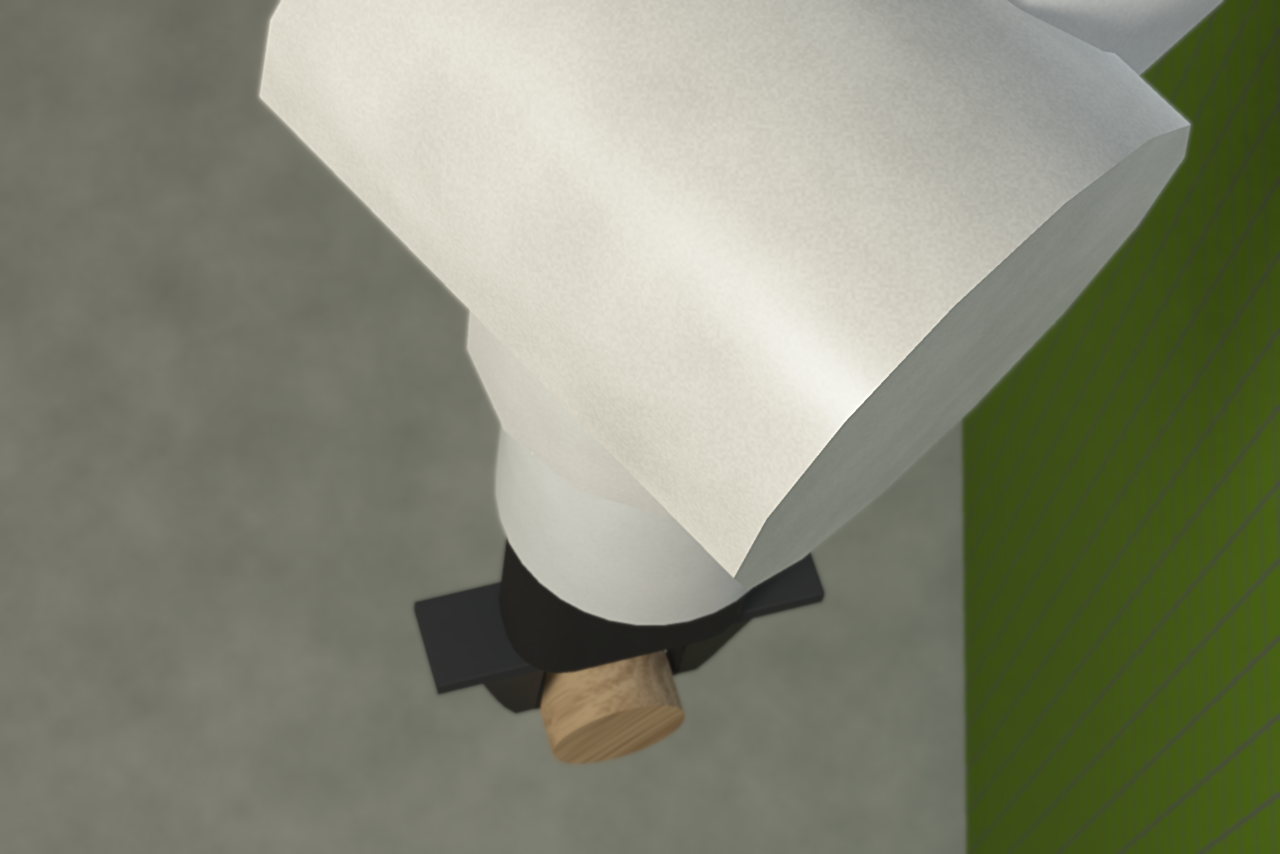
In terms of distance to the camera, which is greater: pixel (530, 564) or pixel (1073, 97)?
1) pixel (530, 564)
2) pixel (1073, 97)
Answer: 1
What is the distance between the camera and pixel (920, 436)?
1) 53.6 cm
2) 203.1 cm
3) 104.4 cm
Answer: 1
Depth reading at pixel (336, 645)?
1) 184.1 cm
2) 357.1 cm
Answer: 1
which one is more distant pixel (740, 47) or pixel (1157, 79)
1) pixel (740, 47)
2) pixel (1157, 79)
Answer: 2
